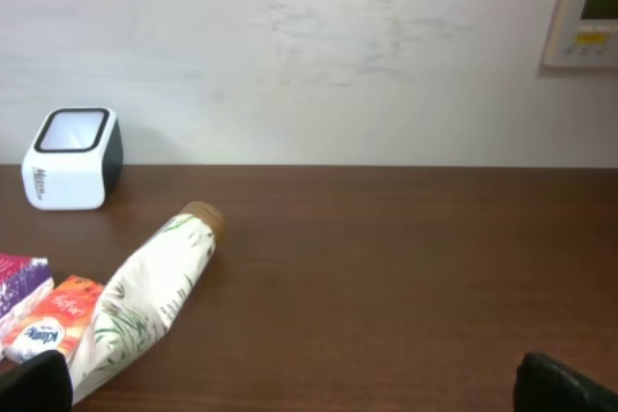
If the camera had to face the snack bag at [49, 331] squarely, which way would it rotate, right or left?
left

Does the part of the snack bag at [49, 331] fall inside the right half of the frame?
no

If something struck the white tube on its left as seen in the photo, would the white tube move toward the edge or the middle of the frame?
the middle

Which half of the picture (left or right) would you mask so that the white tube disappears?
left

